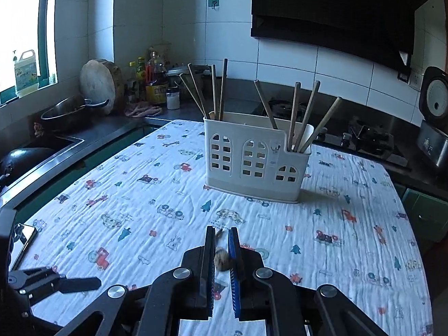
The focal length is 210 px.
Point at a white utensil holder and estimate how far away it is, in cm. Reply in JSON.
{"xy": [248, 158], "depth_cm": 36.3}
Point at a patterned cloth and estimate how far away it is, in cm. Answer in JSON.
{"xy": [125, 225], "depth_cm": 33.4}
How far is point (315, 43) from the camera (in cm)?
80.9
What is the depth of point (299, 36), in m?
0.825
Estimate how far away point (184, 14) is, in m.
1.001
